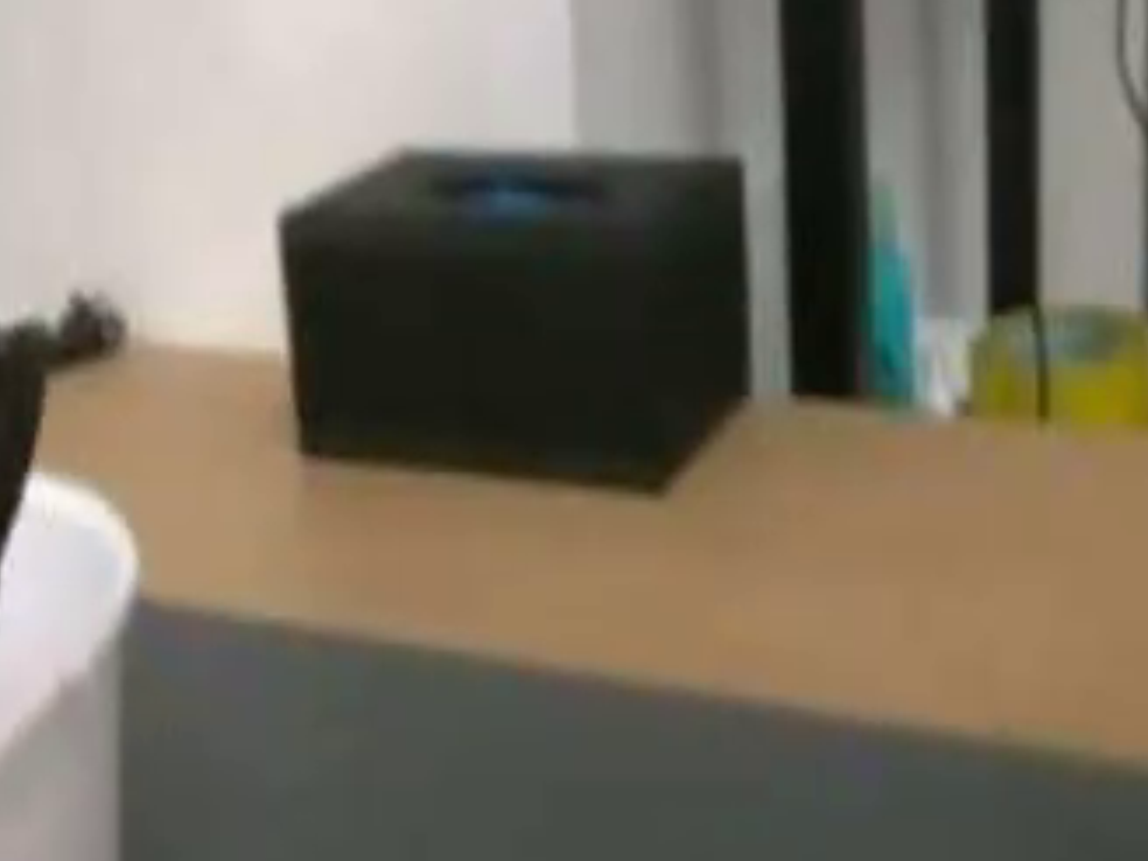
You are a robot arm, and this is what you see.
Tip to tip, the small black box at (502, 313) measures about 0.23 m.
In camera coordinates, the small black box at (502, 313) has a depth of 0.80 m.
